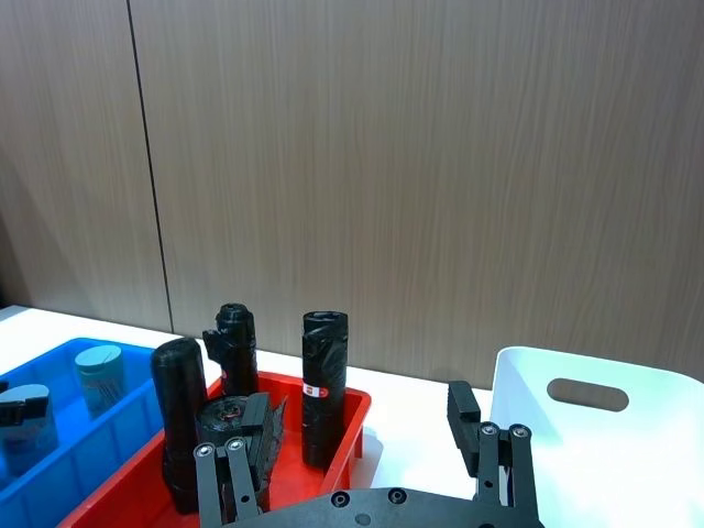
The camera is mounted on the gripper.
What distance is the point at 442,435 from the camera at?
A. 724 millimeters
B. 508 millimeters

B

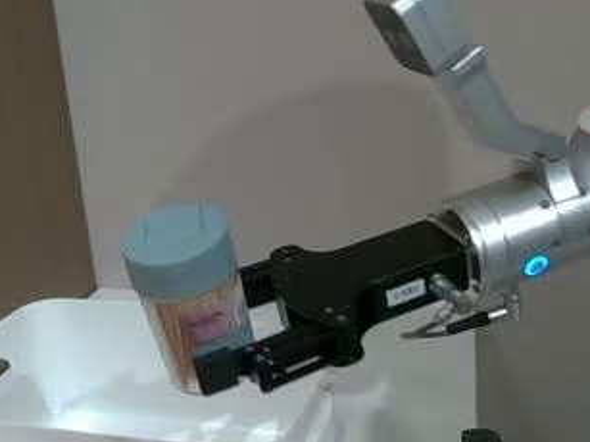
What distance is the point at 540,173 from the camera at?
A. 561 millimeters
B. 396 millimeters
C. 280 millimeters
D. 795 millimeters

B

